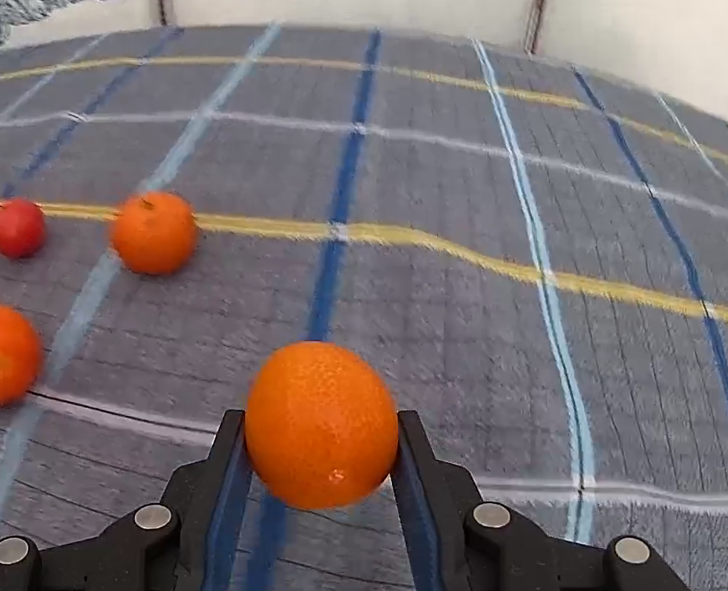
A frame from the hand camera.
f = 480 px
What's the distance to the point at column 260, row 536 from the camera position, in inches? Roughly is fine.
roughly 5 inches

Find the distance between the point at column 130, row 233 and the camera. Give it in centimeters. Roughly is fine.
roughly 19 centimeters

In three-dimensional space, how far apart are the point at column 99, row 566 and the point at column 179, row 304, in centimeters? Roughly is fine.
roughly 15 centimeters

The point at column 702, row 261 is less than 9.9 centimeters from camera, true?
no

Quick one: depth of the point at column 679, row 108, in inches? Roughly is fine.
roughly 17 inches

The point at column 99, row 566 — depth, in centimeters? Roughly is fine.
roughly 6 centimeters

